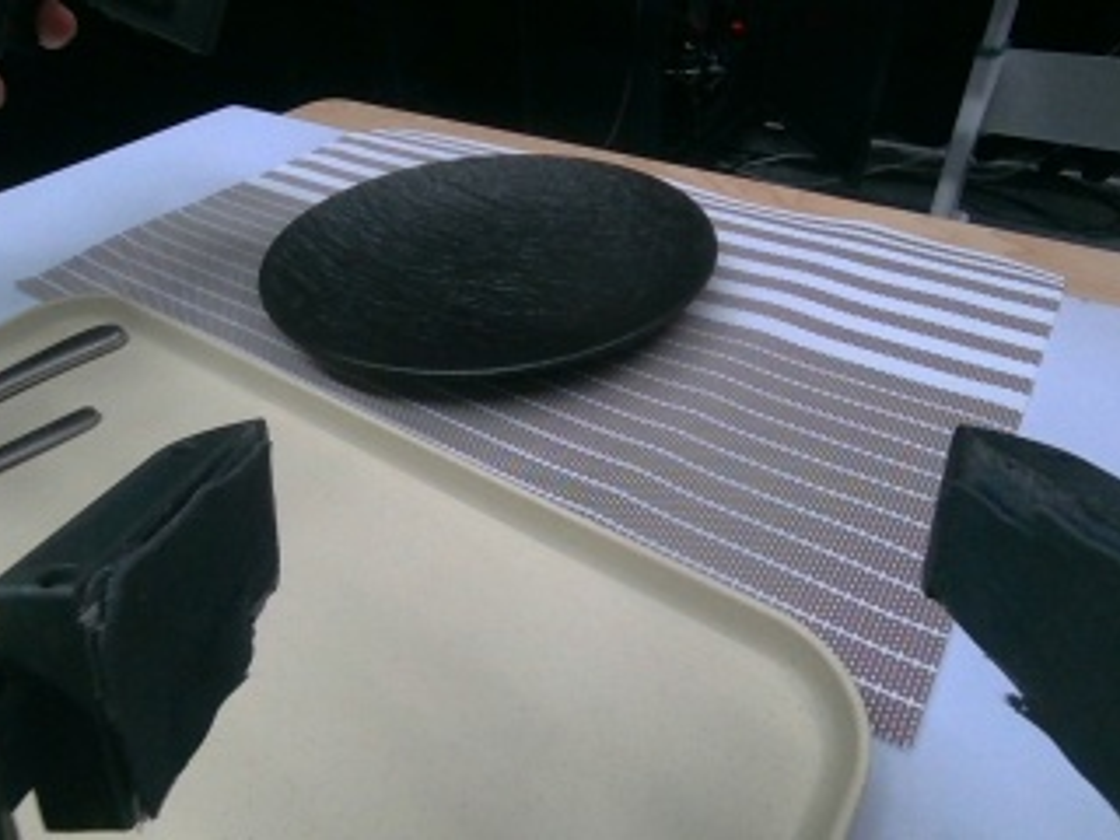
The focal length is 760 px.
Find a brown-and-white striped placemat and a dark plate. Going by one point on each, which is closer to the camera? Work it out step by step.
Brown-and-white striped placemat: pixel (750, 446), depth ≈ 27.0 cm
Dark plate: pixel (481, 267), depth ≈ 36.3 cm
Depths: 27.0 < 36.3
Closer to the camera: brown-and-white striped placemat
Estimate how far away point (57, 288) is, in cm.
39.4
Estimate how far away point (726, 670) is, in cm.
20.1
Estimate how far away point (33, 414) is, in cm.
30.5
